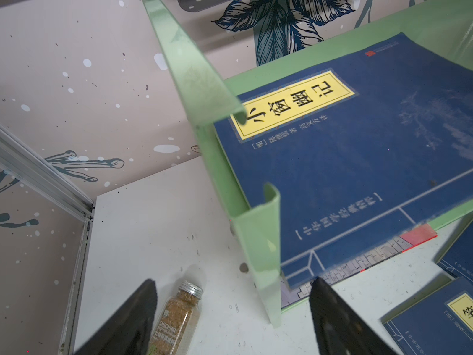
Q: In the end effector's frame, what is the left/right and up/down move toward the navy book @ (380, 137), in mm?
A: 97 right, 49 up
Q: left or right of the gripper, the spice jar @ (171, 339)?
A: left
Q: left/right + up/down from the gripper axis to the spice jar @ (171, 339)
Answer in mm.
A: 83 left, 233 down
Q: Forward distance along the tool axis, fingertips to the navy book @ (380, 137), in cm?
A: 6.2
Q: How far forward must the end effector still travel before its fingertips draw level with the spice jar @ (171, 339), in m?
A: 0.093
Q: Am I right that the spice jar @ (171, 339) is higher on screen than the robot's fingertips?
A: no
